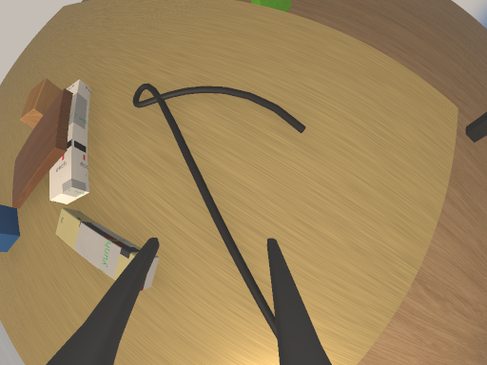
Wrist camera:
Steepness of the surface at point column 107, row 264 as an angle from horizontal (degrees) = 0
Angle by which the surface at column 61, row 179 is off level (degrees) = 0
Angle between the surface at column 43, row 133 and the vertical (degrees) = 79
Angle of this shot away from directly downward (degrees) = 15
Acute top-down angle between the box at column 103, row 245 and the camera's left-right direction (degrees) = 18
